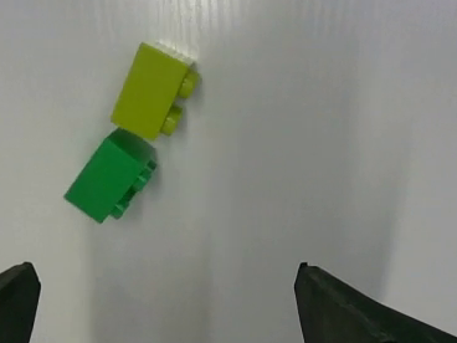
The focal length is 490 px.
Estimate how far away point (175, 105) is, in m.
0.195
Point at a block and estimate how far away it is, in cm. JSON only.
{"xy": [162, 77], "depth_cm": 17.9}
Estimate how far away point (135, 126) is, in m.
0.187
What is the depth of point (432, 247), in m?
0.222
